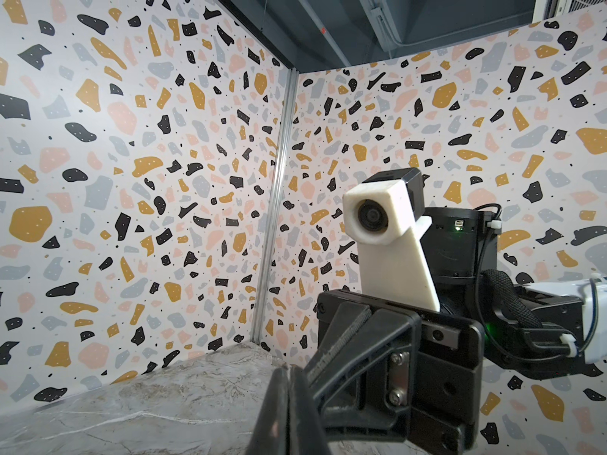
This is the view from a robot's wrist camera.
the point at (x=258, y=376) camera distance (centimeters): 69
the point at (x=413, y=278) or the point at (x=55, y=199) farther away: point at (x=55, y=199)
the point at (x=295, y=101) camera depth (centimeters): 97
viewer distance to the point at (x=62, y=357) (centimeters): 50
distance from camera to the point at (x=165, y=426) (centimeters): 46
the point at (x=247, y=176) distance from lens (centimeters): 86
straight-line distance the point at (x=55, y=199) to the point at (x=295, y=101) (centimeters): 77
